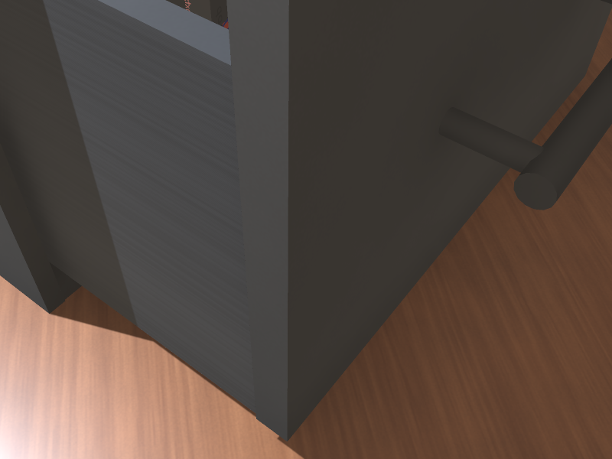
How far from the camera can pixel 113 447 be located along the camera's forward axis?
212 millimetres

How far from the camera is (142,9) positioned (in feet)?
0.420

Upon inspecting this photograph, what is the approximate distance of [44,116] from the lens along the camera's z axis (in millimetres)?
176

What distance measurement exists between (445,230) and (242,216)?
4.73 inches

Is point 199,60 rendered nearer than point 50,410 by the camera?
Yes

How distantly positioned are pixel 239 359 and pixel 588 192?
0.578 feet

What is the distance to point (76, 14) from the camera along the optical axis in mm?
138

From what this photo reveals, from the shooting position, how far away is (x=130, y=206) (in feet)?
0.582

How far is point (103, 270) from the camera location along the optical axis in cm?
22.0

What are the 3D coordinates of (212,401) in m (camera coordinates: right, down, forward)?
(-0.030, 0.056, 0.224)

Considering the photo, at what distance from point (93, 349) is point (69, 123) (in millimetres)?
95

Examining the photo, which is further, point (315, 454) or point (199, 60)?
point (315, 454)

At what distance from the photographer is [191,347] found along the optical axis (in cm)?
21.3

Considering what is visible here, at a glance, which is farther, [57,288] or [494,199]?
[494,199]

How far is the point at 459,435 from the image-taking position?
8.57 inches

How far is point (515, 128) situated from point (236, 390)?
141mm

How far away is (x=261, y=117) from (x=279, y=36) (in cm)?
1.8

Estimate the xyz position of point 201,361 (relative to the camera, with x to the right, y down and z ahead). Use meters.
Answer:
(-0.033, 0.041, 0.215)

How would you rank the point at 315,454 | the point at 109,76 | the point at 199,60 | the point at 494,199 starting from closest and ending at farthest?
the point at 199,60 < the point at 109,76 < the point at 315,454 < the point at 494,199

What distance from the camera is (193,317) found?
19.7cm

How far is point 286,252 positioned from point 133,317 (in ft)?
0.356

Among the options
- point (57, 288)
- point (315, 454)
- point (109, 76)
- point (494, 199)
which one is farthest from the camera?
point (494, 199)

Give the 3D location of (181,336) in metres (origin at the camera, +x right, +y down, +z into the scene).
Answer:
(-0.038, 0.033, 0.212)
